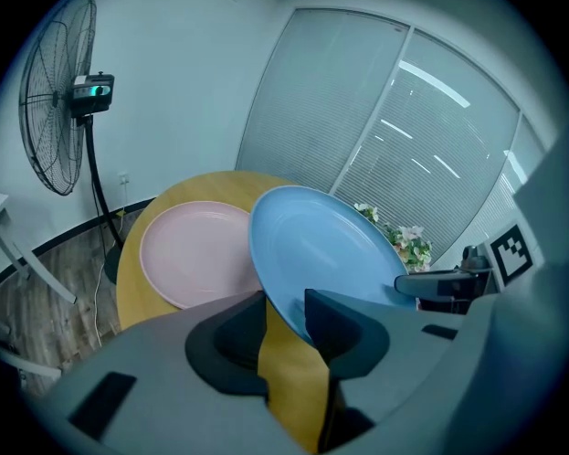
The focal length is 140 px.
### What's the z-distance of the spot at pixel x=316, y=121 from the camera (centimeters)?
~91.0 cm

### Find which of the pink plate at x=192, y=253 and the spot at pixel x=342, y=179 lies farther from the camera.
The spot at pixel x=342, y=179

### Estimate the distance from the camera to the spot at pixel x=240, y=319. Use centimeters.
~6.4 cm

